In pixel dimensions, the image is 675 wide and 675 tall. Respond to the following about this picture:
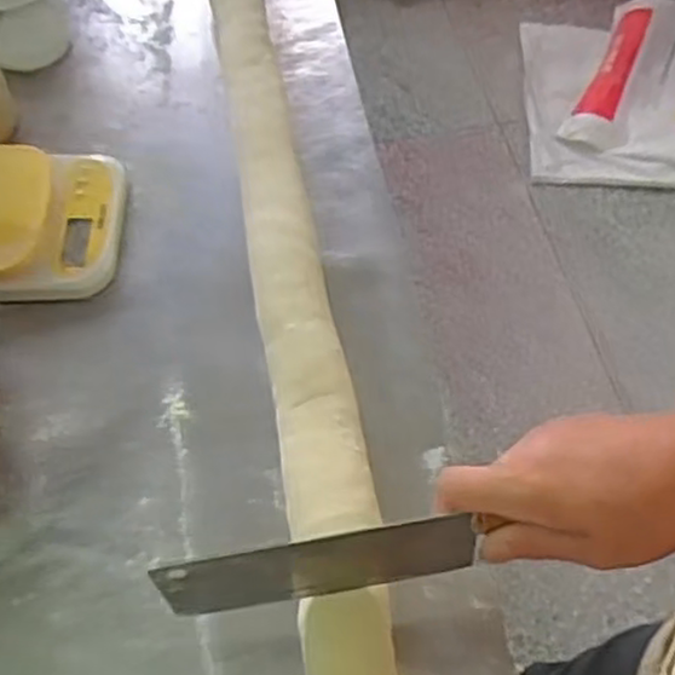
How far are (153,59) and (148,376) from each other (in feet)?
1.23

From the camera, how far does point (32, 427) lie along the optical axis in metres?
0.63

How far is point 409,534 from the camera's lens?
0.46m

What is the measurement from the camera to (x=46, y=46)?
0.86m

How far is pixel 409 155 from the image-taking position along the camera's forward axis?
1865mm

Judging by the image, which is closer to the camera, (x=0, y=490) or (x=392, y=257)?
(x=0, y=490)

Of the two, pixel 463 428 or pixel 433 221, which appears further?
pixel 433 221

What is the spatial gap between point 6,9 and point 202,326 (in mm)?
383

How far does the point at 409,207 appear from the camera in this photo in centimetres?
178.4

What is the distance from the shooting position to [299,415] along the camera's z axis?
0.59 m

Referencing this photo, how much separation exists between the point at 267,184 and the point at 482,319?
0.99m

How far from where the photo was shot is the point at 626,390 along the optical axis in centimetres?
154.2

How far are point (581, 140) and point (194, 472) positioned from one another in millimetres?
1461

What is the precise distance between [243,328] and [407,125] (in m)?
1.33

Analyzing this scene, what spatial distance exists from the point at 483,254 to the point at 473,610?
4.035 feet

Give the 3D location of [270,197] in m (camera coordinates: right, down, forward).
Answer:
(-0.054, -0.112, 0.707)

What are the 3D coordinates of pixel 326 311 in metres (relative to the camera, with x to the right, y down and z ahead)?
(-0.009, -0.019, 0.638)

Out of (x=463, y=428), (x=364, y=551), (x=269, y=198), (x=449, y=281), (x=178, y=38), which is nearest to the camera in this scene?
(x=364, y=551)

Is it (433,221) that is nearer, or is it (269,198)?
(269,198)

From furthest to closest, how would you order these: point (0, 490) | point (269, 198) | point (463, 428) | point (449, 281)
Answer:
point (449, 281) → point (463, 428) → point (269, 198) → point (0, 490)

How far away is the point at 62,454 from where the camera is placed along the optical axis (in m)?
0.62

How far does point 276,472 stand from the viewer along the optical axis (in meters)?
0.60

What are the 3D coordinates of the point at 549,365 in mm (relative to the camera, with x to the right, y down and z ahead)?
(379, 52, 1575)
